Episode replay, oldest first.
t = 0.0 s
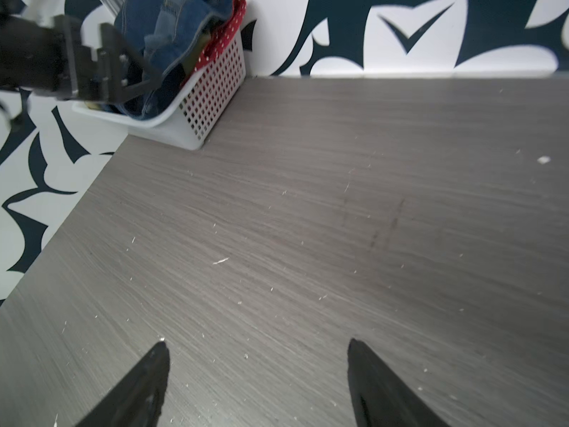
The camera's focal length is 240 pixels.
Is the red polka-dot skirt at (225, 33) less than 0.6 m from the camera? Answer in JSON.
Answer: {"estimate": true}
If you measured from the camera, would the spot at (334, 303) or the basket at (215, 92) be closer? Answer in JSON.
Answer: {"estimate": "spot at (334, 303)"}
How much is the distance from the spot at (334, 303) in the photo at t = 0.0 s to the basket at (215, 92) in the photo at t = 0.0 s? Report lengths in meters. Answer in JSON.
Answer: {"estimate_m": 0.369}
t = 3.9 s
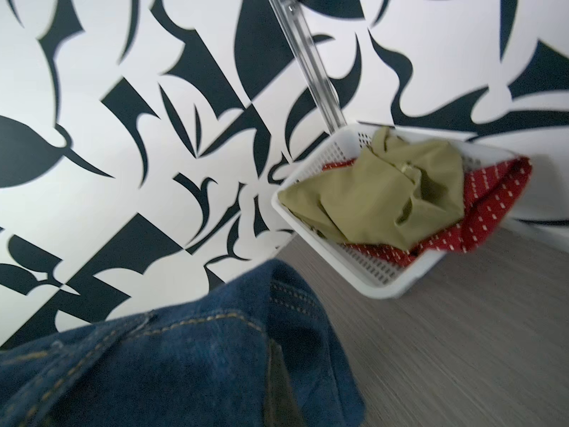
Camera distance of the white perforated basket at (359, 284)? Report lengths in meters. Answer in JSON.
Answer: {"estimate_m": 0.345}
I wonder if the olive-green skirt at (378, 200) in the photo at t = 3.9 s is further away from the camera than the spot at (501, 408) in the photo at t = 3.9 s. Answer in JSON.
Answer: {"estimate": true}
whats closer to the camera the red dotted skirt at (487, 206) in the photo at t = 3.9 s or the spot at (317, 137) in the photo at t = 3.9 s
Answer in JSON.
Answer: {"estimate": "red dotted skirt at (487, 206) in the photo at t = 3.9 s"}
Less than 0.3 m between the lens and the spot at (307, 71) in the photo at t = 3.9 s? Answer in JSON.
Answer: {"estimate": false}
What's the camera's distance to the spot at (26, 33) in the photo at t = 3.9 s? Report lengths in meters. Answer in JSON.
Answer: {"estimate_m": 0.308}
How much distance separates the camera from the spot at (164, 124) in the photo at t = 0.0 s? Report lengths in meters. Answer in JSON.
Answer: {"estimate_m": 0.338}
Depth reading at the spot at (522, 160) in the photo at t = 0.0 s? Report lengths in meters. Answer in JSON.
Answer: {"estimate_m": 0.267}
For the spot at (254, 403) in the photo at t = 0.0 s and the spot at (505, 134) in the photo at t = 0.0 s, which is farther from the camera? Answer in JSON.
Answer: {"estimate": "spot at (505, 134) in the photo at t = 0.0 s"}
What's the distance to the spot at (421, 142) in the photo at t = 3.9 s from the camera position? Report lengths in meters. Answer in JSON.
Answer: {"estimate_m": 0.425}
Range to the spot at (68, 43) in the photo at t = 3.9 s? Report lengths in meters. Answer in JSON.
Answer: {"estimate_m": 0.333}
